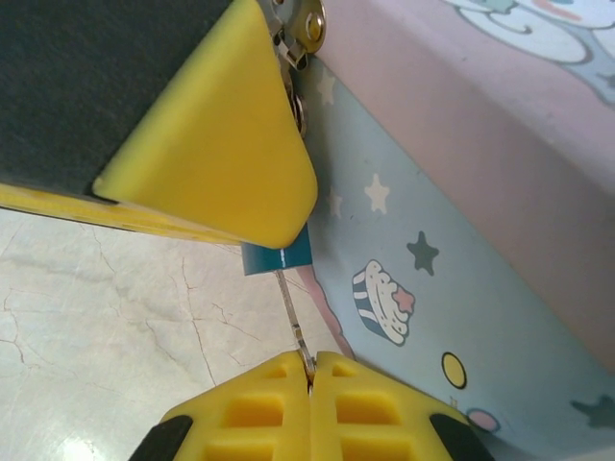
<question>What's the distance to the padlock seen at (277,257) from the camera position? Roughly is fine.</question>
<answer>0.08 m</answer>
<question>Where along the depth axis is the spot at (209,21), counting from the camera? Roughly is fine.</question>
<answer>0.05 m</answer>
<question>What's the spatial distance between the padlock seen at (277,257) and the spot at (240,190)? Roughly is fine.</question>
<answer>0.02 m</answer>
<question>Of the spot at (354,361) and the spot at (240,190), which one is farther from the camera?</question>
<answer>the spot at (354,361)</answer>
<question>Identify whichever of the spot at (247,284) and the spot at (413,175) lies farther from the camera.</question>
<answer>the spot at (247,284)</answer>
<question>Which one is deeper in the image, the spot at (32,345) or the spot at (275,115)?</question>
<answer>the spot at (32,345)</answer>
